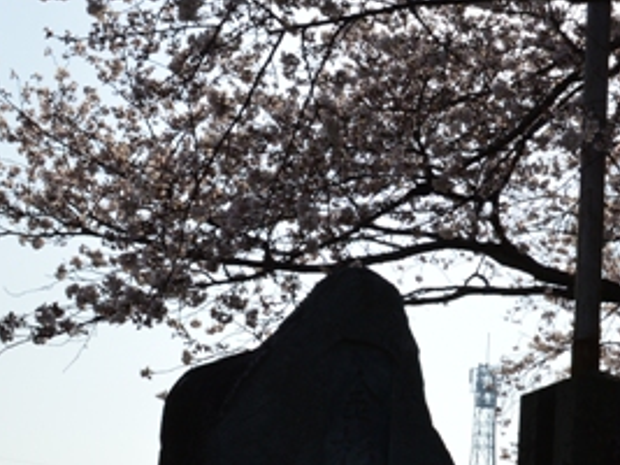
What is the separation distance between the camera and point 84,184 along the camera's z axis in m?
10.7

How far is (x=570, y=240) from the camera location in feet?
35.6

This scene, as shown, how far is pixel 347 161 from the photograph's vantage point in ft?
30.1

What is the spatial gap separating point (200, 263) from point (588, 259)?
3.12m

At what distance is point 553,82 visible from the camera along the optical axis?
9487mm

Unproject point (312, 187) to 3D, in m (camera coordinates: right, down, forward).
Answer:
(0.02, -0.31, 9.15)

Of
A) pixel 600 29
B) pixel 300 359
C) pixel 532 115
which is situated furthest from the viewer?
pixel 532 115

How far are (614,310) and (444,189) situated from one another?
9.88 feet

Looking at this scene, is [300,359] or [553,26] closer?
[300,359]

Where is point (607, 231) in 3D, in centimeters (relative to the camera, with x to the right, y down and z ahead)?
(239, -2, 1051)

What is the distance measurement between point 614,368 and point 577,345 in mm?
4510

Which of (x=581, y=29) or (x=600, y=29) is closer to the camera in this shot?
(x=600, y=29)

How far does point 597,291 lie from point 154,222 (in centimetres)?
371

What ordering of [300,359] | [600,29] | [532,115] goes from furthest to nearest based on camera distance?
[532,115] > [600,29] > [300,359]

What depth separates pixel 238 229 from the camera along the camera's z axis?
9.05 m

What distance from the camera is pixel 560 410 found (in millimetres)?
6531

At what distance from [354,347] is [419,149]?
4772 mm

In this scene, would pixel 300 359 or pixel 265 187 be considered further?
pixel 265 187

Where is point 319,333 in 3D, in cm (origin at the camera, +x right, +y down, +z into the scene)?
(3, 34, 444)

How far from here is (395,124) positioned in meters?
9.38

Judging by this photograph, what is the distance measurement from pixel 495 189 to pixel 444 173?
473 millimetres

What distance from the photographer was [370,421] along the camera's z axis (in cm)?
446

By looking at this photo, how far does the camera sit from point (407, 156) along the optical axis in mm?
9035
